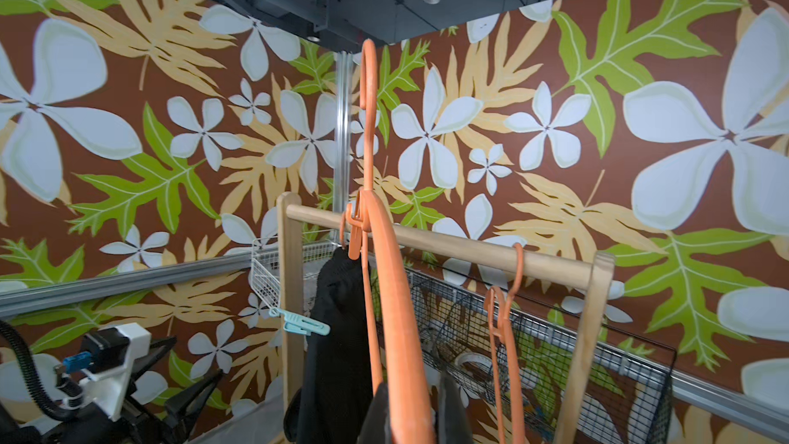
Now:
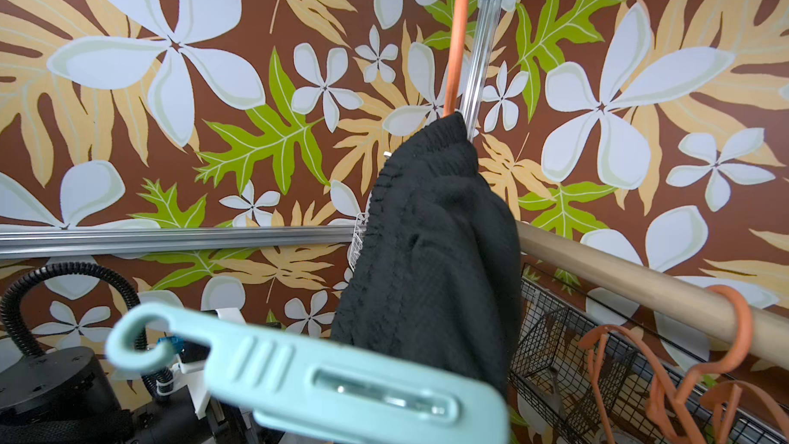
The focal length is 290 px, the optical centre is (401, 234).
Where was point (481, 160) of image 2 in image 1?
[358, 180]
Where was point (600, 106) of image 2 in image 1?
[426, 134]
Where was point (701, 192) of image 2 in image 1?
[484, 185]
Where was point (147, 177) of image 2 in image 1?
[7, 237]
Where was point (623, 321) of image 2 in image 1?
[465, 279]
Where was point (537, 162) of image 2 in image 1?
[396, 176]
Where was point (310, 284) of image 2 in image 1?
[214, 315]
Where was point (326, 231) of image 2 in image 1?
[223, 261]
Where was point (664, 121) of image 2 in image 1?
[459, 142]
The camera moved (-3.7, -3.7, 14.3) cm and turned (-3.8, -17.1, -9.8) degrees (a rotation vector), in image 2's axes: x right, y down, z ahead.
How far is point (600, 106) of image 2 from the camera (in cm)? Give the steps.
In image 1: (426, 134)
Lens distortion: small, but non-square pixels can throw off triangulation
Depth by eye: about 49.0 cm
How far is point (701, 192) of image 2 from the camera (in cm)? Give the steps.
In image 1: (484, 185)
Lens distortion: small
Corrected for the turn = (484, 185) rotated by (3.8, 17.1, 9.8) degrees = (602, 181)
Parallax in x = 602 - 701 = -99 px
Pixels from centre = 602 - 401 = 201 px
Depth = (focal length * move right - pixels from centre * move ahead) / parallax = (290 * (-3.7) - 201 * 14.3) / (-99) = (-1073 - 2874.3) / (-99) = -3947.3 / (-99) = 39.9 cm
